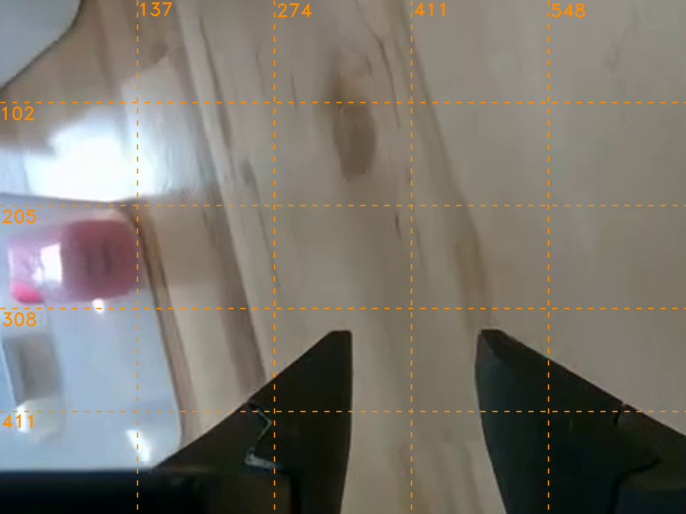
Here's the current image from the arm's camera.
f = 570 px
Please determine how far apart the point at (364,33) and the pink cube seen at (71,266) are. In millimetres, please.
146 millimetres
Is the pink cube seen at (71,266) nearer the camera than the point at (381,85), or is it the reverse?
the point at (381,85)
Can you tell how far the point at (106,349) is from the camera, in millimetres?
244 millimetres
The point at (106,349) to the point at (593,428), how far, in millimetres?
220 millimetres
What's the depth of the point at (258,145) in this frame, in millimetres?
216 millimetres
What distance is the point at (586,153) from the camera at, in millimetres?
152 millimetres
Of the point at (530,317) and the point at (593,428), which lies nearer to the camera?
the point at (593,428)
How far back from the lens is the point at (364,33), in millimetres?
186 millimetres
